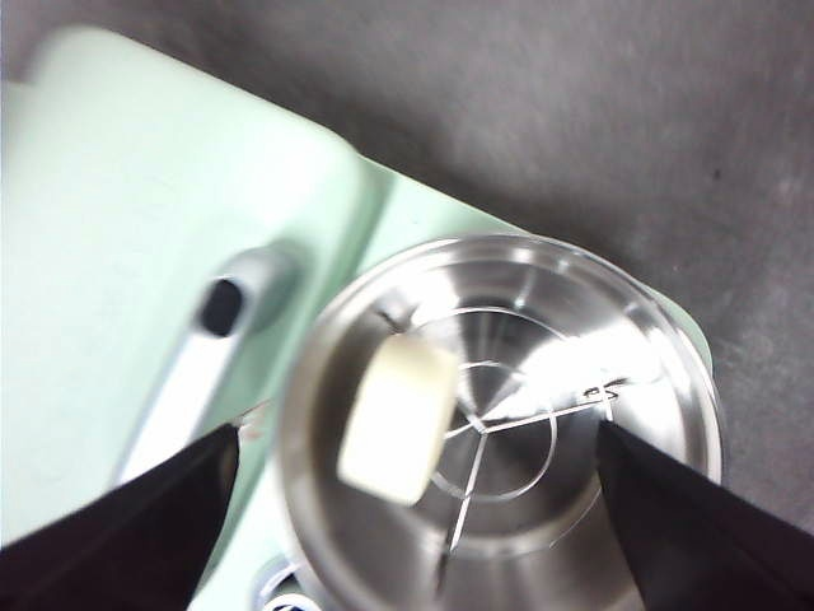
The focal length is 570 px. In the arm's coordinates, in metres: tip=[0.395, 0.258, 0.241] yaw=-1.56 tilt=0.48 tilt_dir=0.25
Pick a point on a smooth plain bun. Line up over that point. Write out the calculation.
Smooth plain bun: at (397, 418)
Spot straight below the gripper: (447, 407)
Gap right in the picture ≈ -0.017 m
Gap up in the picture ≈ -0.004 m
Picture right, in the arm's axes = (cos(yaw), sin(yaw)) = (cos(-1.56), sin(-1.56)) = (0.011, -1.000)
Picture up, in the arm's axes = (-sin(yaw), cos(yaw)) = (1.000, 0.011)
Move = gap right × picture right + gap up × picture up = -0.017 × (0.011, -1.000) + (-0.004) × (1.000, 0.011) = (-0.004, 0.017) m
New position = tip + move = (0.395, 0.258) + (-0.004, 0.017) = (0.391, 0.275) m
Distance to move = √((-0.004)² + 0.017²) = 0.017 m
Already lined up (within 0.02 m)? 0.017 < 0.02, so yes
